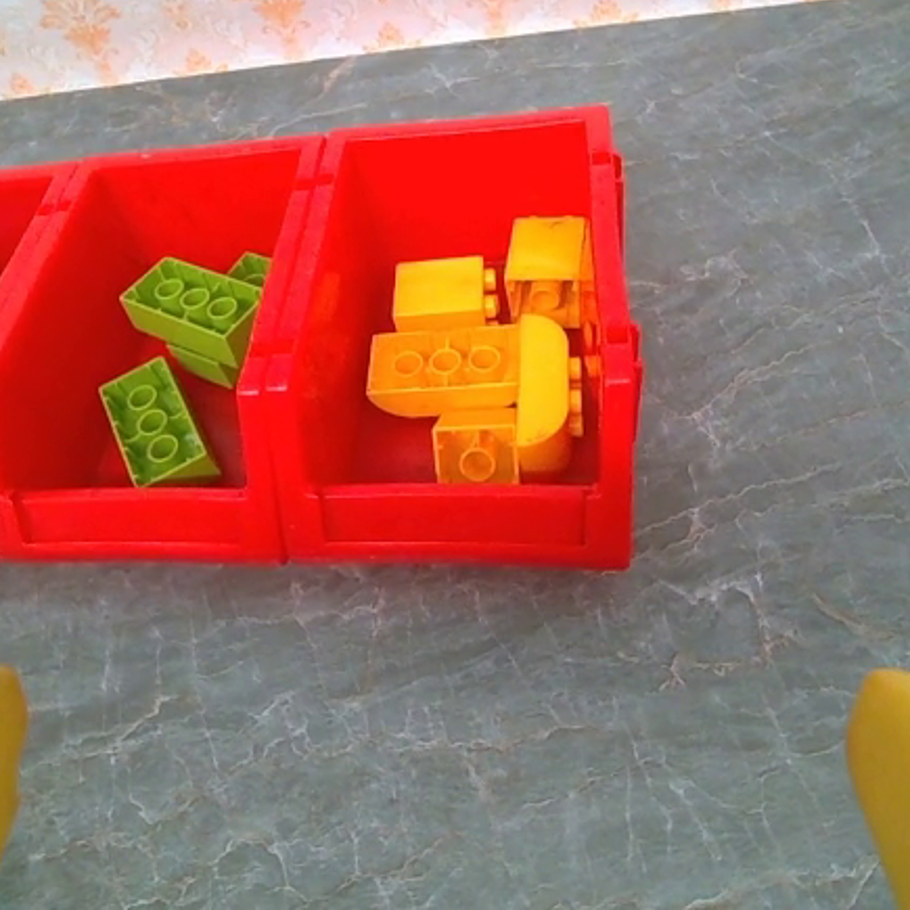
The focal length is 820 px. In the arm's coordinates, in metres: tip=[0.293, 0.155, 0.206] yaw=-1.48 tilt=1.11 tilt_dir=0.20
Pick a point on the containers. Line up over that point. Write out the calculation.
Containers: at (450, 524)
Going straight down, the gripper lands at: (573, 894)
Offset right in the picture ≈ -0.028 m
Offset up in the picture ≈ 0.107 m
Picture right, in the arm's axes = (cos(yaw), sin(yaw)) = (cos(-1.48), sin(-1.48)) = (0.091, -0.996)
Picture up, in the arm's axes = (-sin(yaw), cos(yaw)) = (0.996, 0.091)
Move = offset right × picture right + offset up × picture up = -0.028 × (0.091, -0.996) + 0.107 × (0.996, 0.091) = (0.104, 0.038) m
New position = tip + move = (0.293, 0.155) + (0.104, 0.038) = (0.397, 0.193) m
Distance to move = √(0.104² + 0.038²) = 0.111 m
Lined up before moving (within 0.02 m)? 0.111 ≥ 0.02, so no
